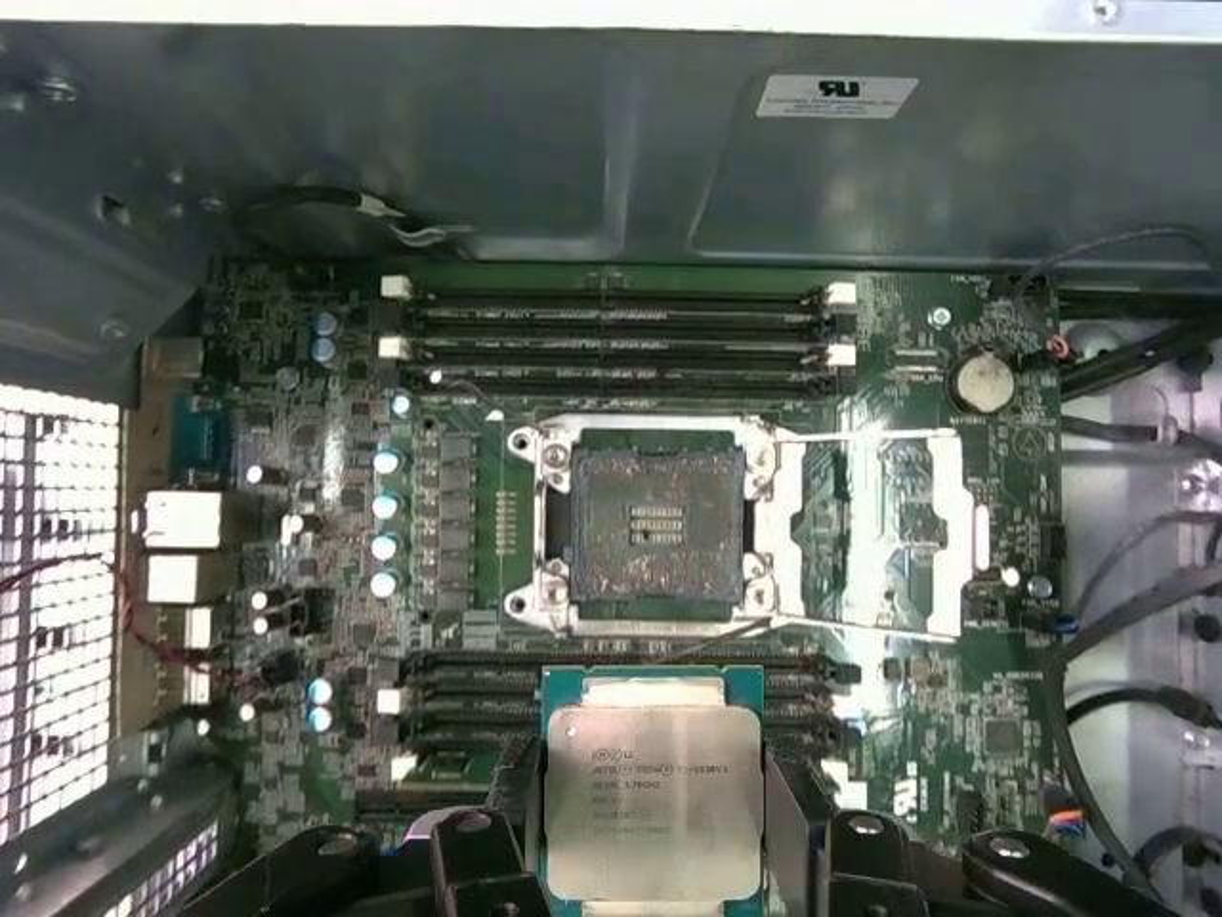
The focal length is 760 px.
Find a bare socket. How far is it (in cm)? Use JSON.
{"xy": [655, 522], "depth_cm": 26.0}
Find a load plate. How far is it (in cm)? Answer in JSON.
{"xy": [871, 526], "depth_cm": 26.5}
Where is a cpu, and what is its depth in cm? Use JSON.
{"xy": [650, 784], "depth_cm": 15.1}
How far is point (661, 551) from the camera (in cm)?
26.0
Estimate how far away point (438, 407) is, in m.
0.26
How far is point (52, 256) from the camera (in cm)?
16.8
